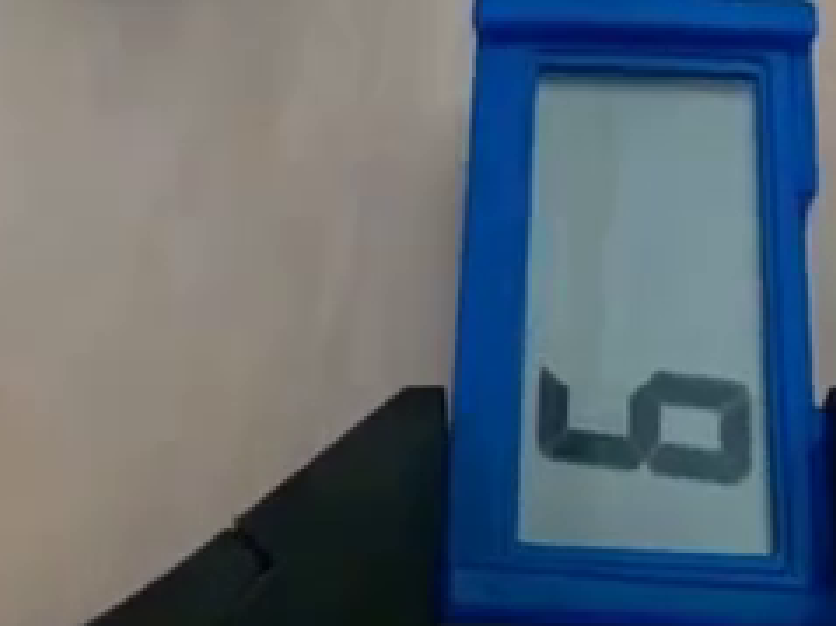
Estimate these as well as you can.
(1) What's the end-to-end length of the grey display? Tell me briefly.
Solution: The overall length of the grey display works out to 4.4 centimeters.
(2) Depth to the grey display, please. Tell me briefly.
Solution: From the lens, the grey display is about 10.2 centimeters away.
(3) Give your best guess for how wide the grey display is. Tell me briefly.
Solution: In reality, the grey display is 2.1 centimeters wide.
